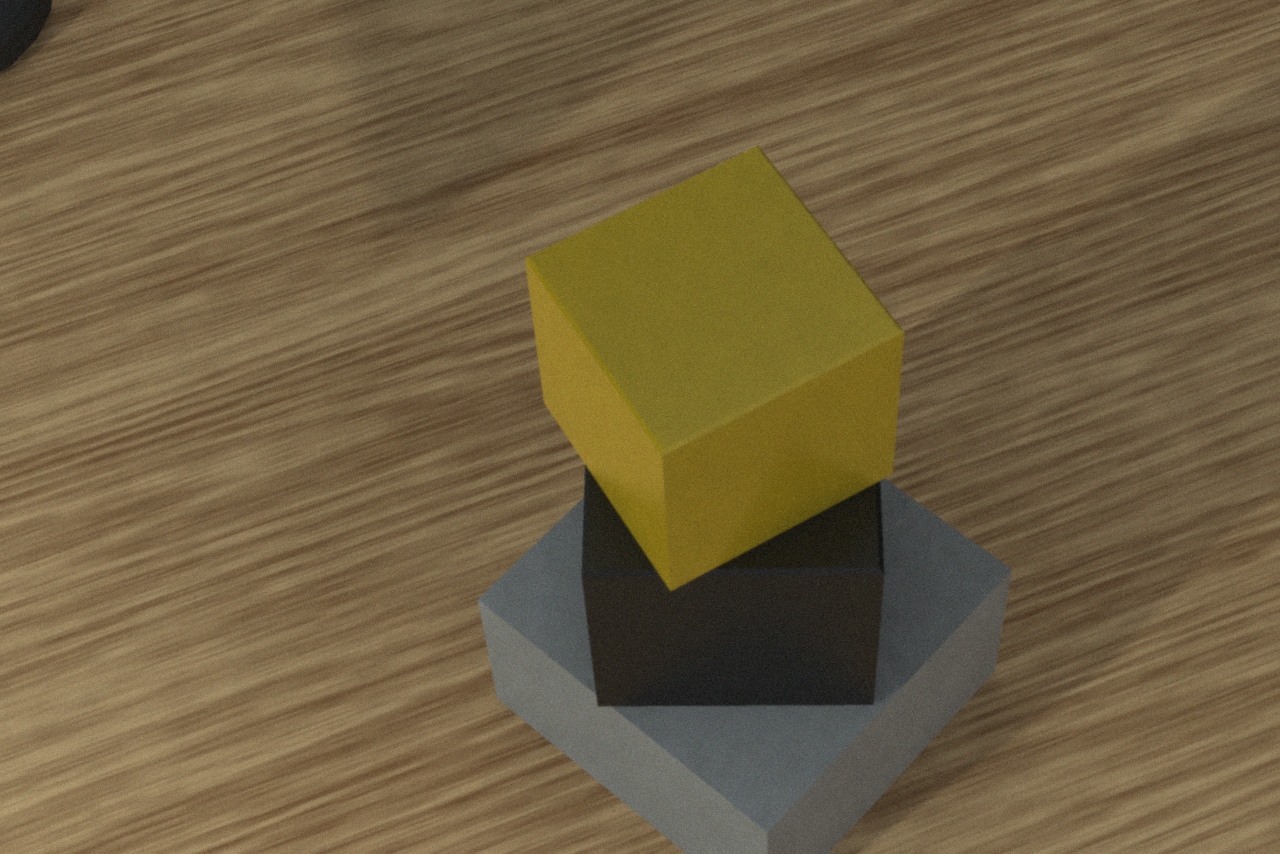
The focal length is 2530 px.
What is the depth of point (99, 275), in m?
0.490
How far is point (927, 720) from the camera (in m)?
0.419
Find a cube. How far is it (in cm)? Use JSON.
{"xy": [716, 364], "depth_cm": 33.3}
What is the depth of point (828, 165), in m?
0.497
